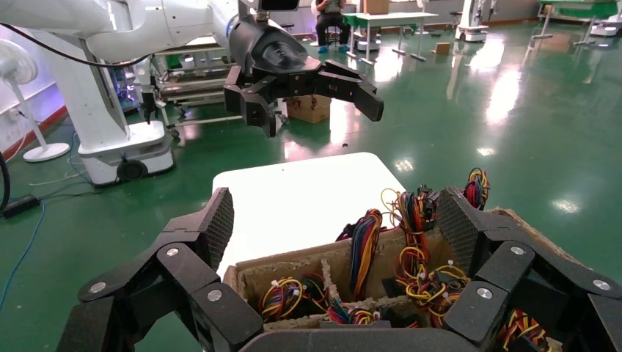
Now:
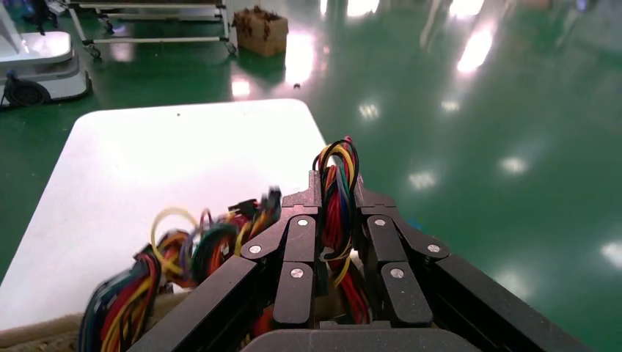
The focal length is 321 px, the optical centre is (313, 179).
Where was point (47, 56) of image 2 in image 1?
[149, 140]
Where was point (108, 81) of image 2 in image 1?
[186, 156]
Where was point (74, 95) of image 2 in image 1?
[165, 169]
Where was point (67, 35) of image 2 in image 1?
[161, 123]
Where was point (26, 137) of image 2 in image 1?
[132, 205]
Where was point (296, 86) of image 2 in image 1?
[344, 145]
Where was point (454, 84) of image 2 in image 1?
[488, 129]
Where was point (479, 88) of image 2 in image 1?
[513, 130]
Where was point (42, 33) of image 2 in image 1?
[148, 123]
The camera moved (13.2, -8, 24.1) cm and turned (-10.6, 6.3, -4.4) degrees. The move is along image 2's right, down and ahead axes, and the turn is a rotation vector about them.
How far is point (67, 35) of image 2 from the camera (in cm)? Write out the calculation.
Same point in image 1: (161, 123)
Lens distortion: small
Without the rotation = (161, 123) rotated by (10.6, -6.3, 4.4) degrees = (113, 39)
Parallax in x = 113 − 67 = 46 px
Pixels from centre = 113 − 313 = -200 px
Depth = (focal length × move right − pixels from centre × move ahead) ÷ parallax = (321 × 13.2 − (-200) × 24.1) ÷ 46 = (4237.2 − (-4820)) ÷ 46 = 9057.2 ÷ 46 = 196.9 cm
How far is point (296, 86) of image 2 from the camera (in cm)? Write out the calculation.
Same point in image 1: (344, 145)
Lens distortion: small
Without the rotation = (344, 145) rotated by (10.6, -6.3, 4.4) degrees = (314, 85)
Parallax in x = 314 − 296 = 18 px
Pixels from centre = 314 − 313 = 1 px
Depth = (focal length × move right − pixels from centre × move ahead) ÷ parallax = (321 × 13.2 − 1 × 24.1) ÷ 18 = (4237.2 − 24.1) ÷ 18 = 4213.1 ÷ 18 = 234.1 cm
